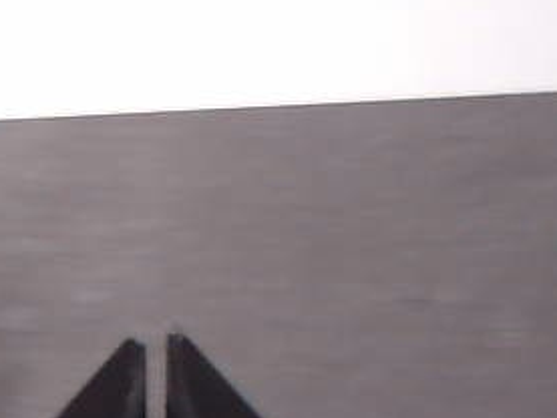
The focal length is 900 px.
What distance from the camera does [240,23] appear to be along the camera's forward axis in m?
0.743

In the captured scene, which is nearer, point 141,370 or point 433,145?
point 141,370

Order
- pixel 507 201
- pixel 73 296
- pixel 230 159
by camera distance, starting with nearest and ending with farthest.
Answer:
pixel 73 296 → pixel 507 201 → pixel 230 159

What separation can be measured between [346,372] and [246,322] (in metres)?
0.068

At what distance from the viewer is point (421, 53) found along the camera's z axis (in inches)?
30.01

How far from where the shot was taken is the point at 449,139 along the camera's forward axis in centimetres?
70.9

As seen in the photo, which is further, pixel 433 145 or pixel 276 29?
pixel 276 29

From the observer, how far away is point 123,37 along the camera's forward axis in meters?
0.742

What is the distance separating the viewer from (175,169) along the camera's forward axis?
0.682 meters

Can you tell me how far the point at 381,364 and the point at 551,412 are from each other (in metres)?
0.081

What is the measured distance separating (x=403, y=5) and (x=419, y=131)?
0.107 meters

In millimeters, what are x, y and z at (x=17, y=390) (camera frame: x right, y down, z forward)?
(-136, 96, 467)

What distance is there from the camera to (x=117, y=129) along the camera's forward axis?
2.462 ft

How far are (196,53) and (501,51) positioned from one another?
0.248m

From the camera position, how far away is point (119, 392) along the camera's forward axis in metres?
0.104

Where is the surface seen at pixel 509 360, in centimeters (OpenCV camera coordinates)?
(11.4, 7.5, 48.2)

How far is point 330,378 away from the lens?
471 millimetres

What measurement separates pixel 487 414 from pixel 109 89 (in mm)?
443

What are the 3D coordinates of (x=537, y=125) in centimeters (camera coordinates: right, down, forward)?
(19.5, -6.5, 72.5)

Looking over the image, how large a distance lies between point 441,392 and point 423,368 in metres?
0.019

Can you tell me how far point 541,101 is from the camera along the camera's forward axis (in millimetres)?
764

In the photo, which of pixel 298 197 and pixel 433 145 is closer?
pixel 298 197

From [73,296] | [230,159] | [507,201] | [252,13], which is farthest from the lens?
[252,13]
